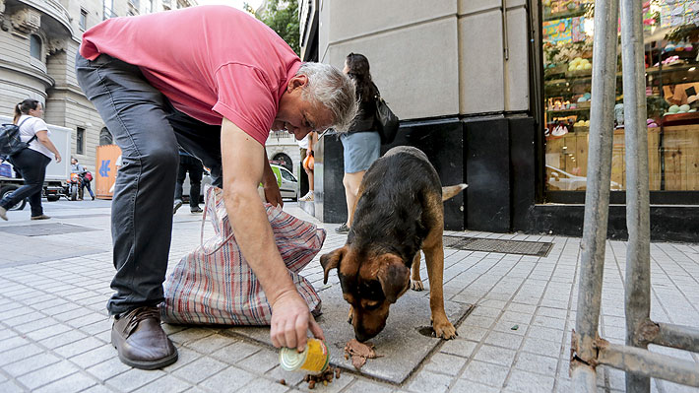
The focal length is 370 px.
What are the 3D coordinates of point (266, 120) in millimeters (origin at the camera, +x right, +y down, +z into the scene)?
(-371, -338, 1644)

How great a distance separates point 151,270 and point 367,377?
3.96ft

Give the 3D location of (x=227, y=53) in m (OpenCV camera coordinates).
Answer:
(-0.55, -0.64, 1.66)

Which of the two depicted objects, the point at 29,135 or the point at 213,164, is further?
the point at 29,135

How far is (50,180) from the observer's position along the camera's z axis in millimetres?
15461

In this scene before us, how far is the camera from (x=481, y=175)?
18.0 feet

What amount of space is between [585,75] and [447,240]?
3.65 metres

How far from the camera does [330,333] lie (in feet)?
6.59

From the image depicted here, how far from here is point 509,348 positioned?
5.98 feet

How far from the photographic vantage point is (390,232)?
1930 millimetres

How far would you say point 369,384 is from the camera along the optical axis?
1509 millimetres

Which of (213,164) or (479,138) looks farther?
(479,138)

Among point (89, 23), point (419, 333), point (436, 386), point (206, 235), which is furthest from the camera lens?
point (89, 23)

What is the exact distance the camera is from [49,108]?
30875mm

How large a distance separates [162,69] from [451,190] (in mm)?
2399

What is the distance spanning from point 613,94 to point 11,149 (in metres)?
8.89

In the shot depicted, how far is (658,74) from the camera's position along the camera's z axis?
215 inches

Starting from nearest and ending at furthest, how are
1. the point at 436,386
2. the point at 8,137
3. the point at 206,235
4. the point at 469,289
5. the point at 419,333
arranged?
1. the point at 436,386
2. the point at 419,333
3. the point at 206,235
4. the point at 469,289
5. the point at 8,137

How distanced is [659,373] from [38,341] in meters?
2.67

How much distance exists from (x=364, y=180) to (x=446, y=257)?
1838mm

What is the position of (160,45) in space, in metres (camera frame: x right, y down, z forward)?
(-0.97, -0.78, 1.90)

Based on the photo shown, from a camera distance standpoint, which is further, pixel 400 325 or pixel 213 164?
pixel 213 164

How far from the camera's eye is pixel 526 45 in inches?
209
